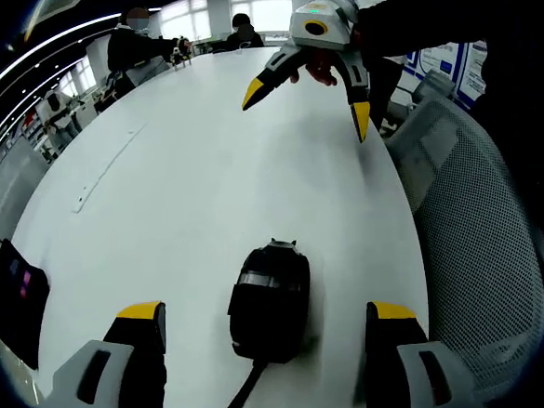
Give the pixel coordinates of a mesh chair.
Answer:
(486, 202)

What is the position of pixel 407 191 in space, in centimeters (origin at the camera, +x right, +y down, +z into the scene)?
(23.0, -2.4, 27.7)

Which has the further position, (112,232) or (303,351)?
(112,232)

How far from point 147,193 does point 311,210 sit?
245 millimetres

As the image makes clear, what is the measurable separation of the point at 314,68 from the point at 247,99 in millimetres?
117

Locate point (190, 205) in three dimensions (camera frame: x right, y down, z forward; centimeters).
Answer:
(-10.8, 0.2, 24.5)

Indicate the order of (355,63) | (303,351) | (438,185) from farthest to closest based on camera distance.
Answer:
1. (438,185)
2. (355,63)
3. (303,351)

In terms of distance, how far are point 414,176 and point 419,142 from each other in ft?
0.213

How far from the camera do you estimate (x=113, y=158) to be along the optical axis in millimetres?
346

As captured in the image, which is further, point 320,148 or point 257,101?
point 320,148

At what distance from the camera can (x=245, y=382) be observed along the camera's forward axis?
11.6 cm

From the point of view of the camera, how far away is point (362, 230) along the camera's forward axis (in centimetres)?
21.6

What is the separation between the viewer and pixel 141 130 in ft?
1.353

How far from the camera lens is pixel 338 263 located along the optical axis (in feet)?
0.636

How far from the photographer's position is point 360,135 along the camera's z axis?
0.200m

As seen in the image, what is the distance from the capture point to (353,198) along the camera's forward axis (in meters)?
0.247

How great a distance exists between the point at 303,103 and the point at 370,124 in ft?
0.546

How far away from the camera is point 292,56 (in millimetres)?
213
